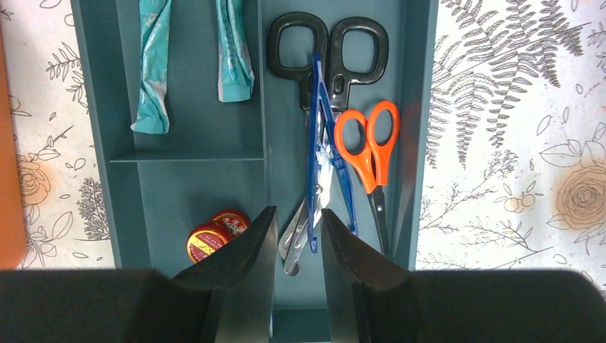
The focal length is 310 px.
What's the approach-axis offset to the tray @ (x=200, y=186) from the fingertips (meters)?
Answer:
Along where the gripper points, the separation between its tips and the tray @ (x=200, y=186) is 0.026 m.
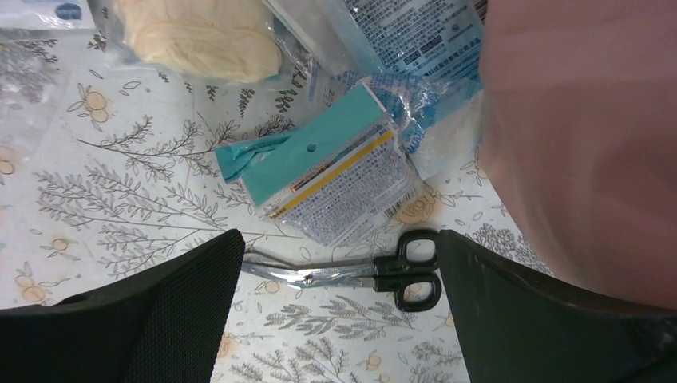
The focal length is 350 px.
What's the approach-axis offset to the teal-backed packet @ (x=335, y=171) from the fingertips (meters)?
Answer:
Along where the gripper points, the separation between its tips and the teal-backed packet @ (x=335, y=171) is 0.032 m.
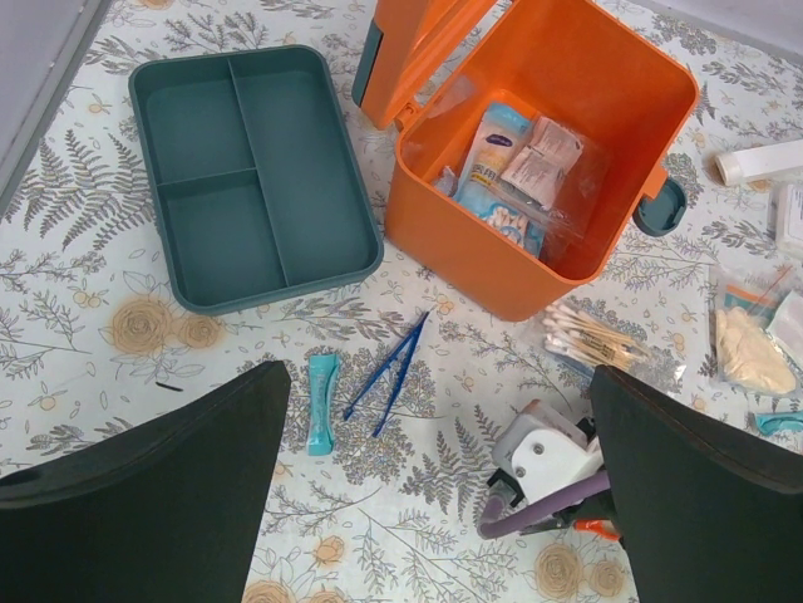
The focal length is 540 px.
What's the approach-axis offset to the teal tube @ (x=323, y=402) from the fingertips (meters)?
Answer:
Along where the gripper points, the separation between its tips and the teal tube @ (x=323, y=402) is 0.124 m.
